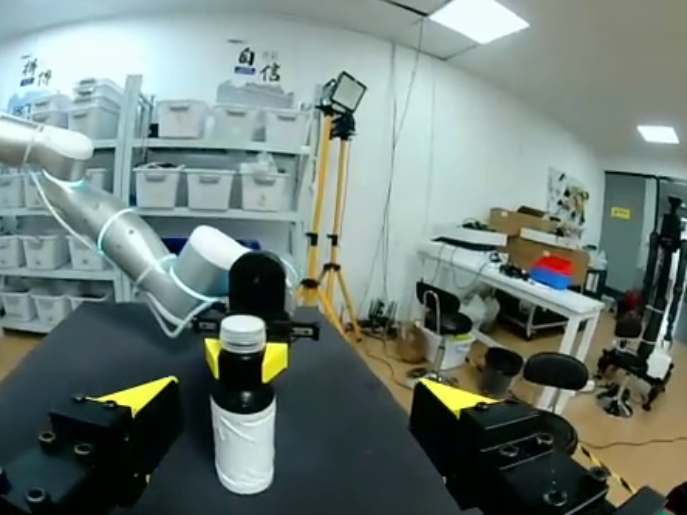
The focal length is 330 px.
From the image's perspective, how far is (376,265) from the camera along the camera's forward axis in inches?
107.59

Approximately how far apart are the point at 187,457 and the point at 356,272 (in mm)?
2392

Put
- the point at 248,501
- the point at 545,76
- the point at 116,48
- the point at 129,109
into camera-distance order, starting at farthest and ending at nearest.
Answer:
the point at 545,76 → the point at 116,48 → the point at 129,109 → the point at 248,501

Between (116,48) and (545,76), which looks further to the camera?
(545,76)

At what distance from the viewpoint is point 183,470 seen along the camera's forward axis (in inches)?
11.30

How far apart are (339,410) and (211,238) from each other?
33.8 cm

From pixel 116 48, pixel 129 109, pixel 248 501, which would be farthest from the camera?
pixel 116 48

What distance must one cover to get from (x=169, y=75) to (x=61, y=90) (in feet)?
3.152

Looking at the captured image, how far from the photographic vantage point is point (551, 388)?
52.30 inches

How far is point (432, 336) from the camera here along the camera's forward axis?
6.969 feet

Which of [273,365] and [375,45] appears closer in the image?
[273,365]

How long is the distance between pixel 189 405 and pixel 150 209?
158.0cm

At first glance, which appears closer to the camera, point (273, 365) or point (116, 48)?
point (273, 365)

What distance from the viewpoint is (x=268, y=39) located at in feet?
6.877

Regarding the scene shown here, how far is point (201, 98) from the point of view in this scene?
2039 mm

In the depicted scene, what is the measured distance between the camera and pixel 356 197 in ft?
8.362

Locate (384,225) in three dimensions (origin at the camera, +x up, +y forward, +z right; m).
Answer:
(0.269, 2.679, 0.341)

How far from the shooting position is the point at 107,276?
156.9 centimetres

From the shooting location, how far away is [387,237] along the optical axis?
2.709 meters

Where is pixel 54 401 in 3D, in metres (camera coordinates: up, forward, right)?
(-0.215, 0.309, -0.427)

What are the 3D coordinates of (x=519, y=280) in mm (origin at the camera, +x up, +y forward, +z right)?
(-124, 1751, 1058)

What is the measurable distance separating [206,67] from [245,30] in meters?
0.442

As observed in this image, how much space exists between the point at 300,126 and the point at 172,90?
1070mm
